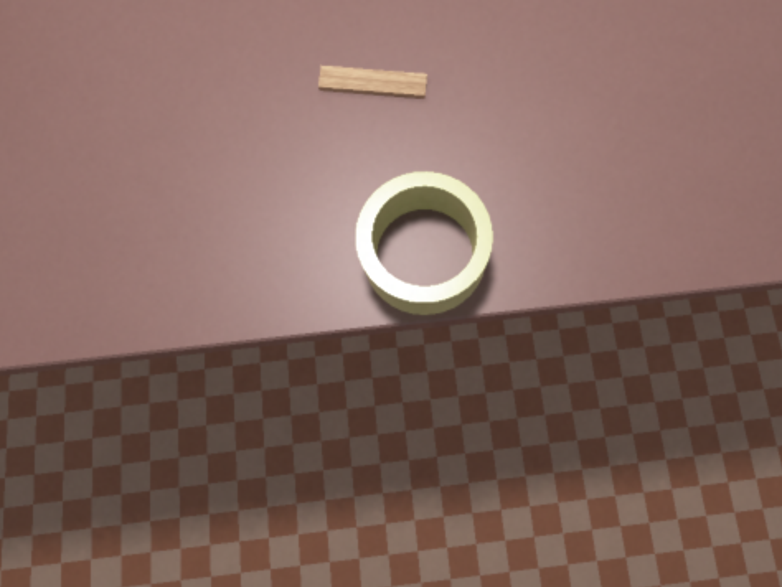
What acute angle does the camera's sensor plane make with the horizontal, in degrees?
13°

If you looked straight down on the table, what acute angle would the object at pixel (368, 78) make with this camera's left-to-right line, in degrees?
6°

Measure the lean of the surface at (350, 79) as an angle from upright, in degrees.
89°

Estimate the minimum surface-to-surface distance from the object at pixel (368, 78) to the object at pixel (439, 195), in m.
0.09 m

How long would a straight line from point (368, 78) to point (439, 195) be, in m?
0.13 m

